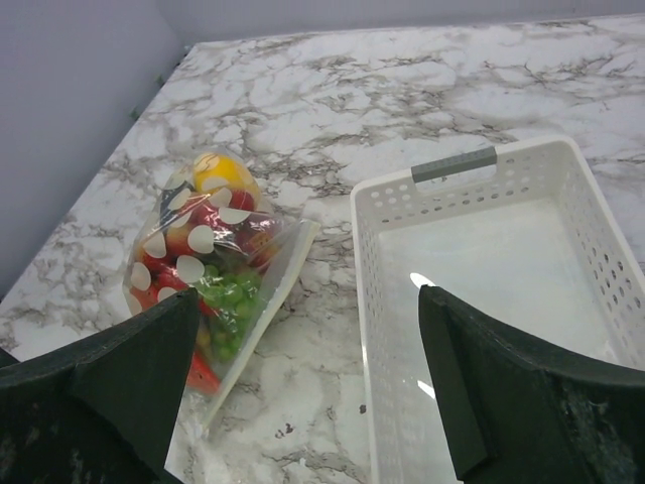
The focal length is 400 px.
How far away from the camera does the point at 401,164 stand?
509 mm

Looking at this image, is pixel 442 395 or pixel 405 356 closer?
pixel 442 395

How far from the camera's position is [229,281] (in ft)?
1.256

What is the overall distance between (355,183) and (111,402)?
1.500 ft

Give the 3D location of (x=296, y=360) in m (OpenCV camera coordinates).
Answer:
(-0.031, 0.125, 0.427)

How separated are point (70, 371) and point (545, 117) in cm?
53.3

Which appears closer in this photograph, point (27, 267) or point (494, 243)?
point (494, 243)

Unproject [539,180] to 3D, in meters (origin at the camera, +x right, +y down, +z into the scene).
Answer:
(0.214, -0.064, 0.393)

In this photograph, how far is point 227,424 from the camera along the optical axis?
41.9cm

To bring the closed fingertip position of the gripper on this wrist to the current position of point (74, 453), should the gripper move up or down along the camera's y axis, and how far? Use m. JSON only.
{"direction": "down", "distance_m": 0.020}

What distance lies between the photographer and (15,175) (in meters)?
0.696

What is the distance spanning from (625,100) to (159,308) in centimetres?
53.9

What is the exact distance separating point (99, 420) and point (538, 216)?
0.428 metres

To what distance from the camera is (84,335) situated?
0.558m

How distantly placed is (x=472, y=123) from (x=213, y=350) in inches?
16.19

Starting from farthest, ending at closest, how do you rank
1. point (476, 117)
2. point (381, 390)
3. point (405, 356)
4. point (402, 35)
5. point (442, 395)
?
point (402, 35)
point (476, 117)
point (405, 356)
point (381, 390)
point (442, 395)

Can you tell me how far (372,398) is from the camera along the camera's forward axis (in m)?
0.299

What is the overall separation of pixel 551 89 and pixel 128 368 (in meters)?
0.557

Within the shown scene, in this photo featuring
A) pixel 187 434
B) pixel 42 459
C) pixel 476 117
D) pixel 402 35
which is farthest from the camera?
pixel 402 35

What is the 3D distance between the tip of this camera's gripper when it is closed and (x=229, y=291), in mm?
250

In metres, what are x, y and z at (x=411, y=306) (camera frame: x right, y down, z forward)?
(0.089, 0.063, 0.410)

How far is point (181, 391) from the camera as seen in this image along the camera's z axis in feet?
0.429

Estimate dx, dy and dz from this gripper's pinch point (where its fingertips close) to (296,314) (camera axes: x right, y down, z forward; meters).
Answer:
(-0.027, 0.060, 0.306)

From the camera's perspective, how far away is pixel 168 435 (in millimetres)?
118

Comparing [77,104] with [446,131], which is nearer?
[446,131]

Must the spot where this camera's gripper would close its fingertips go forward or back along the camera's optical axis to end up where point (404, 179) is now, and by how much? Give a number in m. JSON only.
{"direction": "forward", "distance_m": 0.245}

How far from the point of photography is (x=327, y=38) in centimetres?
71.2
